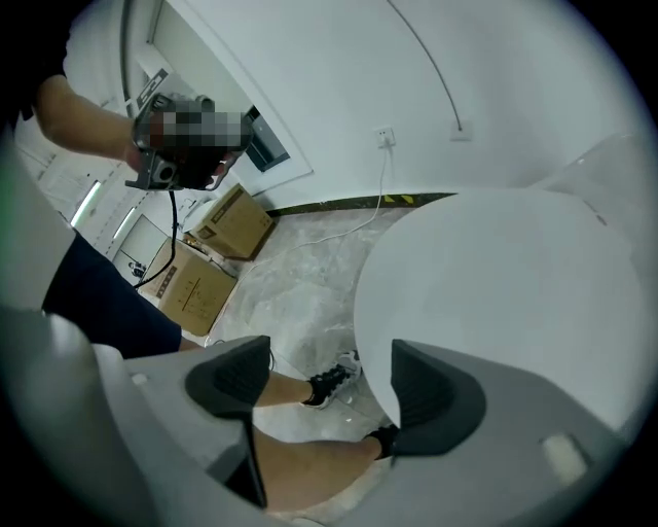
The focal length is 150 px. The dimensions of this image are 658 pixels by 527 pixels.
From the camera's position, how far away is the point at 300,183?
1.134m

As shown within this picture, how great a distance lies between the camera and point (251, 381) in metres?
0.062

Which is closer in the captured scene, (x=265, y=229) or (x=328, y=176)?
(x=328, y=176)

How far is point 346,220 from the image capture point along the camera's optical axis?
1049 mm

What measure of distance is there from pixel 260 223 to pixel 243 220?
0.602 feet

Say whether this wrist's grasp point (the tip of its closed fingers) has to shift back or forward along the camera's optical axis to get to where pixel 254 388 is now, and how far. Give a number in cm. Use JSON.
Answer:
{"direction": "back", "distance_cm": 4.4}

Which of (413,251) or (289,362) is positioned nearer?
(413,251)

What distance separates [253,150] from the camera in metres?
1.392

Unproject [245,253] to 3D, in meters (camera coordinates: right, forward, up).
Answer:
(-0.764, 1.300, 0.085)

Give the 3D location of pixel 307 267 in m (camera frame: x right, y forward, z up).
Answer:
(-0.138, 0.963, -0.025)

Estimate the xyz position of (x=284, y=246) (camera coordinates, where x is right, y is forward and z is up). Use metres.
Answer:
(-0.374, 1.238, 0.136)

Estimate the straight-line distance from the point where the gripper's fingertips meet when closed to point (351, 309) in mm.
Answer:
596

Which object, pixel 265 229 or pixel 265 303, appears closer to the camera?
pixel 265 303

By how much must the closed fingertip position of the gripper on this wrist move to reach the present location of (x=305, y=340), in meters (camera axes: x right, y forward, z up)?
(-0.106, 0.577, -0.310)

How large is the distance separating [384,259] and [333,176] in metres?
0.915

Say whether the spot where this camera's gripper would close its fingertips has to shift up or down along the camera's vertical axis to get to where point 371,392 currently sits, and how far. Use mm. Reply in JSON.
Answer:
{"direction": "down", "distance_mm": 398}

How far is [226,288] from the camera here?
1.212 m

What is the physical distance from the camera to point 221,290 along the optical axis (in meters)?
1.169

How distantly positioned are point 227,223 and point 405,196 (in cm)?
132.3

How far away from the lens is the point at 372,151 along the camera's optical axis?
0.700 meters

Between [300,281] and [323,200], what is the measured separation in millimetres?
668

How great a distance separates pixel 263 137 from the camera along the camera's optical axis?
1239 mm

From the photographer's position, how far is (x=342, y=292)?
74.3 centimetres

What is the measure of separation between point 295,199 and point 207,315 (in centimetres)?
126.7

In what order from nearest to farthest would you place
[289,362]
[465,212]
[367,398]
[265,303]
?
[465,212] → [367,398] → [289,362] → [265,303]

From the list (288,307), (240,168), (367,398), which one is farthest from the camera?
(240,168)

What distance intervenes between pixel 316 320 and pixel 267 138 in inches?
66.37
